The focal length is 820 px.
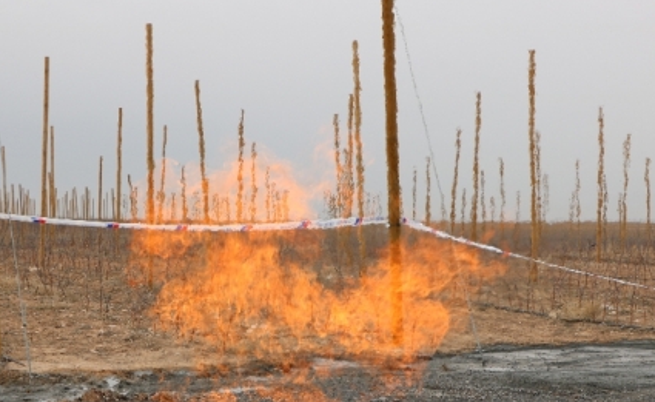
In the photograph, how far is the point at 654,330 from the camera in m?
18.0

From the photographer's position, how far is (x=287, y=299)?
69.1ft

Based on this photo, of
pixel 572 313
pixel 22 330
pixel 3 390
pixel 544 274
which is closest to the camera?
pixel 3 390

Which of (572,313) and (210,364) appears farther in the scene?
(572,313)

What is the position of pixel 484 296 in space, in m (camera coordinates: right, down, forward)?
(4.70, 2.87, 24.49)

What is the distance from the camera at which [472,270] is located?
105 ft

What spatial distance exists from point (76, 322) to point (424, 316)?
8.09 m

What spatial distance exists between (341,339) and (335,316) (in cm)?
305

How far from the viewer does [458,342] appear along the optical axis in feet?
53.7

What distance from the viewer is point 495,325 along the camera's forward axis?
1869cm

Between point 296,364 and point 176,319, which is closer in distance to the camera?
point 296,364

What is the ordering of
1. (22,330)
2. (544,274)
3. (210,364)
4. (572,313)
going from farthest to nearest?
(544,274) → (572,313) → (22,330) → (210,364)

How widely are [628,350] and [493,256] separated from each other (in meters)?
22.9

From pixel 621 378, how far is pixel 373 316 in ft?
26.4

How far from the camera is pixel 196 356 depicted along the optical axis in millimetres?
14308

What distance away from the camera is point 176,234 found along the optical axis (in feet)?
121

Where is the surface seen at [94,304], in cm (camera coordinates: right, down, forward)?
(-560, 249, 1948)

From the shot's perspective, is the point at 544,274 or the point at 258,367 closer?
the point at 258,367

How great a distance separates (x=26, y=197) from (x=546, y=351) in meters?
67.9

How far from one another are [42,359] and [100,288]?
23.2 ft

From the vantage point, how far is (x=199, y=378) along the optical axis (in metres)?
12.3

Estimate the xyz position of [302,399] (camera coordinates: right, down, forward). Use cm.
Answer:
(-32, 256, 1047)

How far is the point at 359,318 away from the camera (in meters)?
18.9
